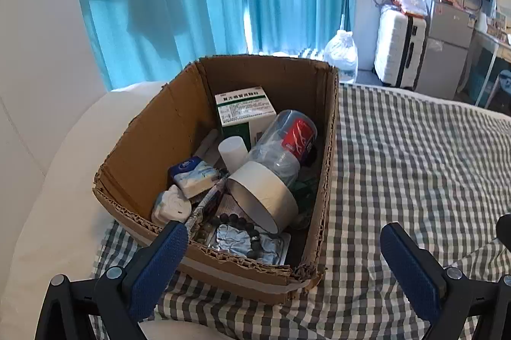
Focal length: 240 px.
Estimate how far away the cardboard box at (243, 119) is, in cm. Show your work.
Real size ≈ 7.6 cm
Endpoints: (220, 125), (276, 113)
Size in pixels = √((276 − 220)² + (125 − 113)²) = 57 px
Distance from the camera = focal length × real size / size in pixels = 240 × 7.6 / 57 = 32.0 cm
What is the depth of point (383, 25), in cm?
151.6
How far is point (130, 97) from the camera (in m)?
0.53
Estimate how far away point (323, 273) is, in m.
0.25
